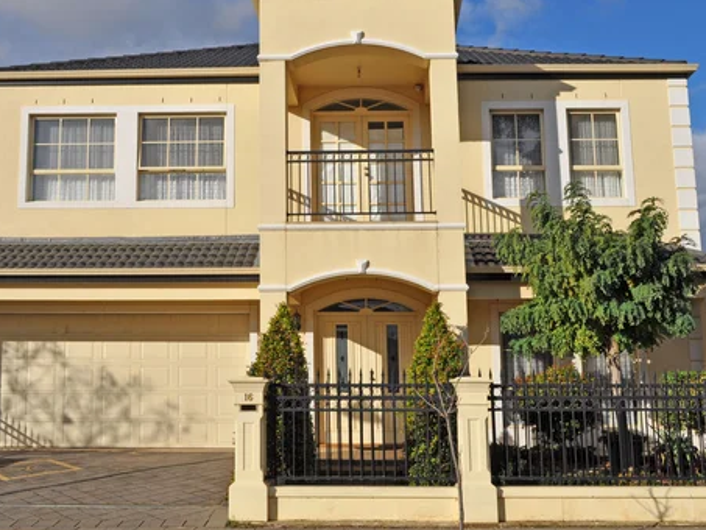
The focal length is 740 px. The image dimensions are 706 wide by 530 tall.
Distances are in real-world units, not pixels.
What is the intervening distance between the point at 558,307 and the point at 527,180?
391 centimetres

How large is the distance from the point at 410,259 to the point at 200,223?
434 cm

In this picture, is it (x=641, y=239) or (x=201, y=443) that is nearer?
(x=641, y=239)

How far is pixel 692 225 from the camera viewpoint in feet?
43.6

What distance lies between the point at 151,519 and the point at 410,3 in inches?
335

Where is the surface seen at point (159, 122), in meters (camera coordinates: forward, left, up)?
(13.77, 3.62, 2.67)

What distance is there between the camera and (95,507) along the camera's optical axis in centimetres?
863

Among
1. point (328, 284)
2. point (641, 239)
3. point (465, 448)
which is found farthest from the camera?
point (328, 284)

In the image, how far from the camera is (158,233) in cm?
1335

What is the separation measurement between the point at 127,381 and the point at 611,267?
8487 millimetres

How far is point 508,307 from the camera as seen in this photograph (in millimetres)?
12603

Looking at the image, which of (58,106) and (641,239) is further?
(58,106)

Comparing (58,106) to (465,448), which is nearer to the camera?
(465,448)

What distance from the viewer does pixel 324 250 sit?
11174 millimetres

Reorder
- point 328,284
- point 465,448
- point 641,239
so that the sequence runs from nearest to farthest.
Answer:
point 465,448, point 641,239, point 328,284

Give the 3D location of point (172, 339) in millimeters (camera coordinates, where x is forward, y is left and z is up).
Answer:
(13384, 3281, -1342)

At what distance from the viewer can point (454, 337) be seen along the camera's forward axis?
9793 millimetres

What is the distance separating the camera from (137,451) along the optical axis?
12.9m

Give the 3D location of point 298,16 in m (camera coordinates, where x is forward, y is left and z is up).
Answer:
(11.85, 0.88, 4.00)

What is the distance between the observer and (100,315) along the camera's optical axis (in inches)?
526

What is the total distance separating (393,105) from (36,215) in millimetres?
6849

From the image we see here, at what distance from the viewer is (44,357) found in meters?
13.3

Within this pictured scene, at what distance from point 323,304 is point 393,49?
4.34m
